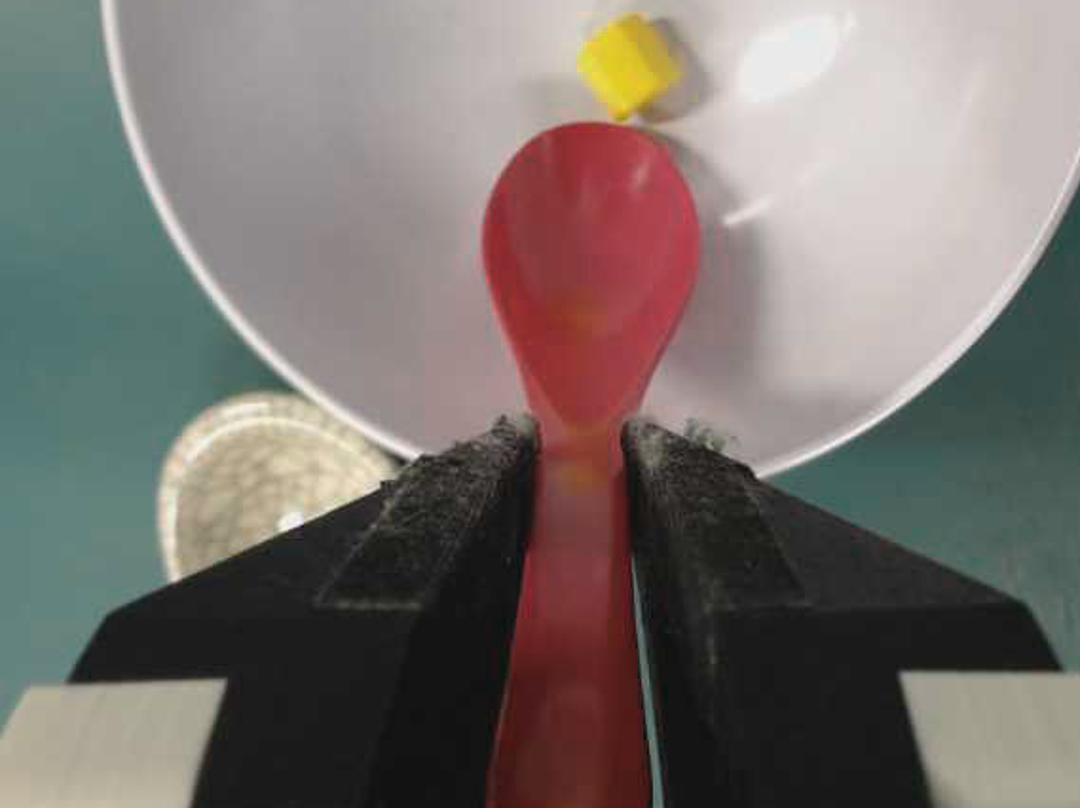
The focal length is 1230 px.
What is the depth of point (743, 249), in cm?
21.7
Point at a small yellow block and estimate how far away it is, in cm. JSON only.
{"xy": [627, 63], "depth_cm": 21.0}
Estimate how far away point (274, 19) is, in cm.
20.9
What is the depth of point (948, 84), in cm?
20.1
